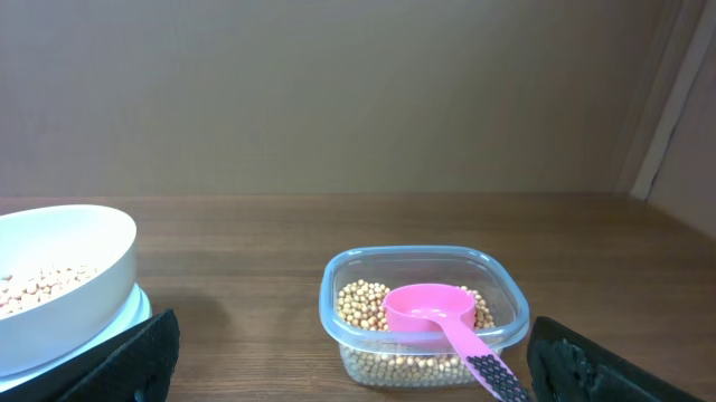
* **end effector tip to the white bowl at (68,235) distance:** 0.374 m
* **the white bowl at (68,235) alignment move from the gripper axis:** 0.278 m to the left, 0.104 m down
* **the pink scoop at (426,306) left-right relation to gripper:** right
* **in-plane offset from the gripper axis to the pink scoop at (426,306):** 0.064 m to the right, 0.151 m down
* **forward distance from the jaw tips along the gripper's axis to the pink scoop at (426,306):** 0.185 m
